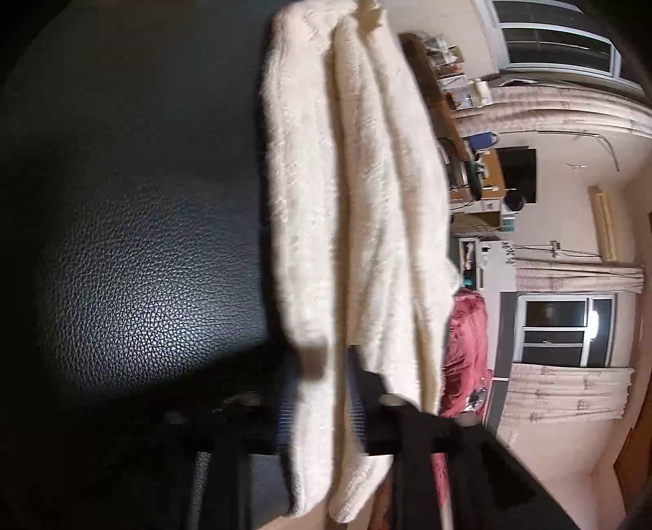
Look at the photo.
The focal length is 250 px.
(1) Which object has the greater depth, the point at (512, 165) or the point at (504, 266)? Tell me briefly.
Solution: Looks like the point at (504, 266).
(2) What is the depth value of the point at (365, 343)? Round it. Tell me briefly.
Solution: Close to 12 centimetres.
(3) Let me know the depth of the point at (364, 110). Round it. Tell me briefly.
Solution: 12 centimetres.
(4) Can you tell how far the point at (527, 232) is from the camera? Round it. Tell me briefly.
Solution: Estimated at 204 centimetres.
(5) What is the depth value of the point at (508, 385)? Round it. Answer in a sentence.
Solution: It's roughly 209 centimetres from the lens.
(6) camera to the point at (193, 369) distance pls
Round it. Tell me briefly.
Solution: Estimated at 8 centimetres.
